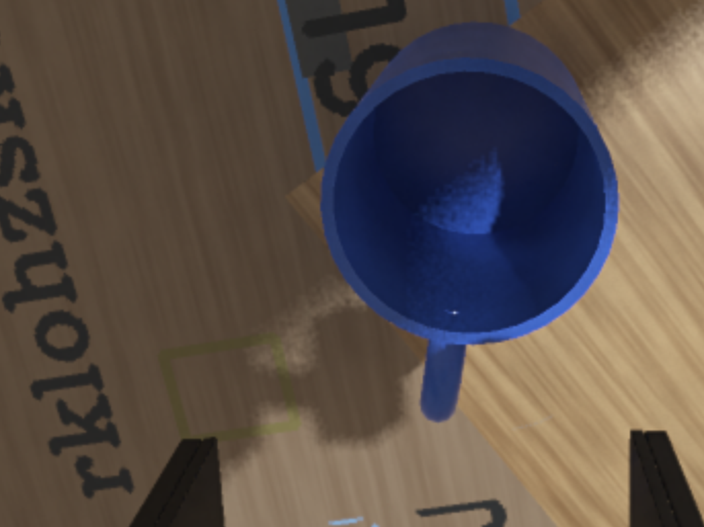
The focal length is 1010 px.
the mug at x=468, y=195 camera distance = 31.0cm
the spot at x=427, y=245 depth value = 29.4cm
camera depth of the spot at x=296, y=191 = 32.1cm
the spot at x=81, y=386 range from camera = 35.4cm
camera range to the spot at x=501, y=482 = 34.5cm
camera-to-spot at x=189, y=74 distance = 31.4cm
